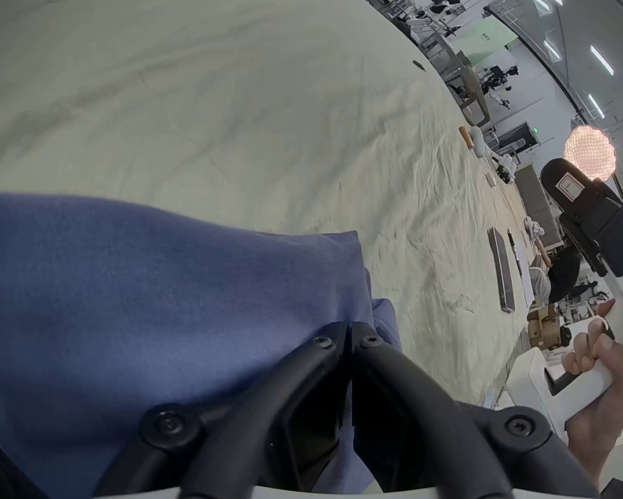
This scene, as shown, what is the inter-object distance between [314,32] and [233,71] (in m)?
0.178

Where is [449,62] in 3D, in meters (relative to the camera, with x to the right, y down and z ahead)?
(3.097, -4.282, 3.906)

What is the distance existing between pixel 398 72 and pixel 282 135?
385 millimetres

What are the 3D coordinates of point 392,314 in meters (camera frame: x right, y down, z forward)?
(0.058, 0.049, 0.171)

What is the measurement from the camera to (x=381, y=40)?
15.98 inches

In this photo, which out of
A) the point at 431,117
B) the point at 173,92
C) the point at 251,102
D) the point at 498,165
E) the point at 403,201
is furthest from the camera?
the point at 498,165

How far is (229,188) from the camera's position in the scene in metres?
0.127

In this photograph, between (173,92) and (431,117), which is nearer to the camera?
(173,92)

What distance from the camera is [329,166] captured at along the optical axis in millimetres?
178

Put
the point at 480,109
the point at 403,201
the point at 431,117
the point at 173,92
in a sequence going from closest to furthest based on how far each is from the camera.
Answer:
the point at 173,92, the point at 403,201, the point at 431,117, the point at 480,109

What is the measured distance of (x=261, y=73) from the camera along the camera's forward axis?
0.161 metres

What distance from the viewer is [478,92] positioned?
1815 millimetres

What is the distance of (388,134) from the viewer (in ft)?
0.824

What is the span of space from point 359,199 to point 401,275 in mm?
72

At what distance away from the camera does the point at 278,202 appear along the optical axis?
14.3 cm

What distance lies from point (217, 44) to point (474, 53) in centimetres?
582.6

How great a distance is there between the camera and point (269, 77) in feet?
0.540

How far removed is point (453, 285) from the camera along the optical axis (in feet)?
0.803

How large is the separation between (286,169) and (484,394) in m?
0.346

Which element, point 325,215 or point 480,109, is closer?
point 325,215

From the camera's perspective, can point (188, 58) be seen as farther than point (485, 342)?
No

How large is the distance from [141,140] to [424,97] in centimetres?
53.3

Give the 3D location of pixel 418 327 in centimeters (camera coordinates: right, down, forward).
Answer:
(8.7, 6.9, 19.0)
